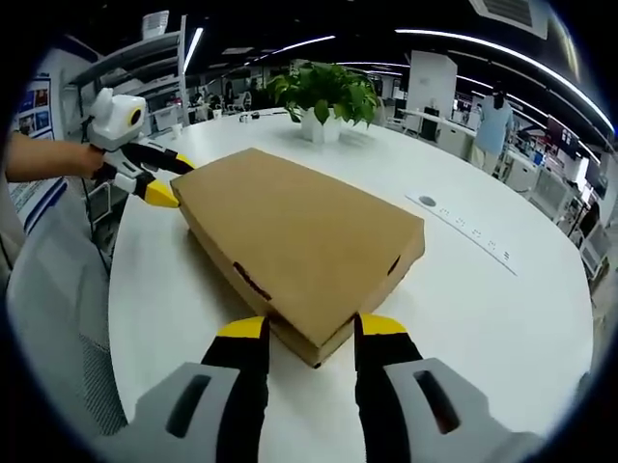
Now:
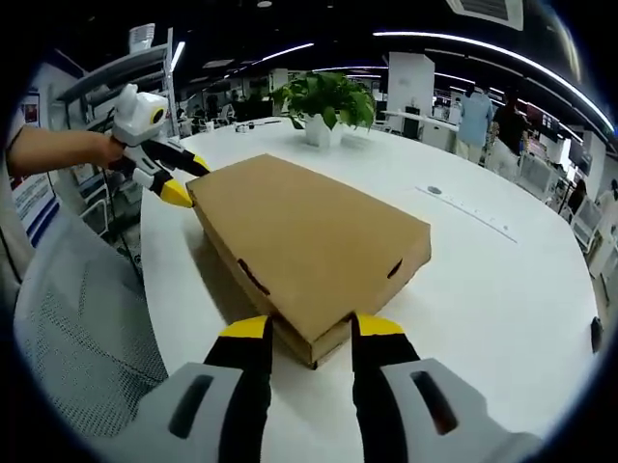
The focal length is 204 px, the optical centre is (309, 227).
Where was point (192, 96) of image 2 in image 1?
[211, 82]
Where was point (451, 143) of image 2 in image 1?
[467, 148]
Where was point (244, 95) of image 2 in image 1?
[263, 84]
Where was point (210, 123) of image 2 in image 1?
[219, 111]
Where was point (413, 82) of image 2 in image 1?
[434, 83]
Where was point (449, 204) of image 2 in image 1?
[441, 220]
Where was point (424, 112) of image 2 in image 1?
[443, 114]
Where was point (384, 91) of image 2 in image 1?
[405, 89]
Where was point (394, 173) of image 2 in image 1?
[385, 176]
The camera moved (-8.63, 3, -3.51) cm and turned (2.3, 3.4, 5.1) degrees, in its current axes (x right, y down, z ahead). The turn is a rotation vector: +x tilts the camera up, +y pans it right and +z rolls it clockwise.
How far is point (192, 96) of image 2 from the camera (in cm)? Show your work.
Same point in image 1: (211, 82)
Lens distortion: too large to triangulate
Depth by eye ≈ 465.7 cm
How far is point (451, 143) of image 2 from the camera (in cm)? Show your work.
Same point in image 1: (467, 148)
Lens distortion: too large to triangulate
Depth by eye ≈ 234.9 cm
